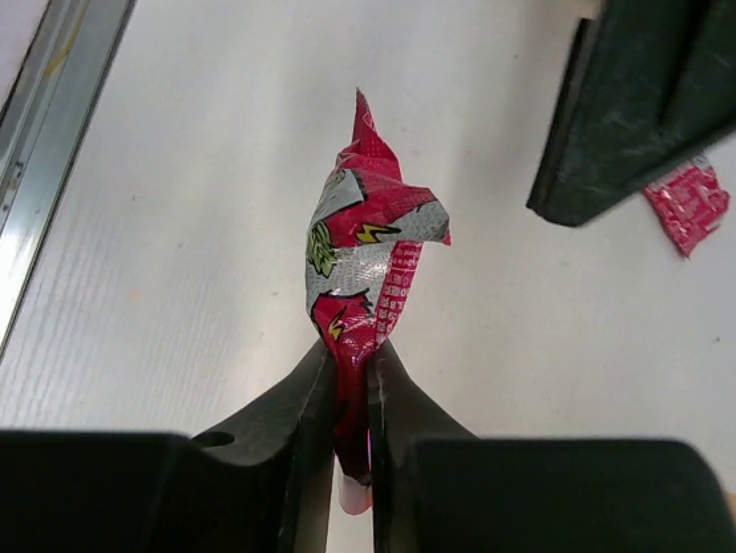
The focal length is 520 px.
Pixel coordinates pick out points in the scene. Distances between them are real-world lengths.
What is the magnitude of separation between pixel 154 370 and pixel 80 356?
0.041m

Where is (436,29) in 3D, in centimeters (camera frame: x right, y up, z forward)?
(5.2, 18.7, 39.7)

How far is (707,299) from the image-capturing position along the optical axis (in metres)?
0.462

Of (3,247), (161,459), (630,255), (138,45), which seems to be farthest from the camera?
(630,255)

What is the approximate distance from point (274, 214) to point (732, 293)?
0.426m

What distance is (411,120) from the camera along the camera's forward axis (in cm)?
38.3

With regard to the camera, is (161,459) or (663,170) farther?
(663,170)

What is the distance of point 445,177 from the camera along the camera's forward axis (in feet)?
1.272

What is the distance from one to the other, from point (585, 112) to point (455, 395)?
0.892ft

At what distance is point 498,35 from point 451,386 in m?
0.278

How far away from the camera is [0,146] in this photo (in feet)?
0.981

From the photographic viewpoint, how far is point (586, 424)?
40.8 centimetres

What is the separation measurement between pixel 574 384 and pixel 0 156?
41.9 centimetres

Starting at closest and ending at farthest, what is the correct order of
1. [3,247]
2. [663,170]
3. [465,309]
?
[663,170], [3,247], [465,309]

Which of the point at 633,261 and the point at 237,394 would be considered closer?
the point at 237,394

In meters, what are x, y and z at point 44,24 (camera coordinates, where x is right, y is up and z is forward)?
(-0.193, 0.150, 0.314)

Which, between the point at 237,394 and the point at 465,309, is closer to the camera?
the point at 237,394

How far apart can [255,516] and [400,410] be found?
0.041 meters

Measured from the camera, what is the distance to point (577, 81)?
0.133 meters

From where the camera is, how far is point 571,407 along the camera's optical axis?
405 millimetres

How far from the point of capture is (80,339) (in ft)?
0.986

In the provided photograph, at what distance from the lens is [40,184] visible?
0.999 feet

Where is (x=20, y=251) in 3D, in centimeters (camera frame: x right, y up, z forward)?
(-19.7, 1.4, 29.7)
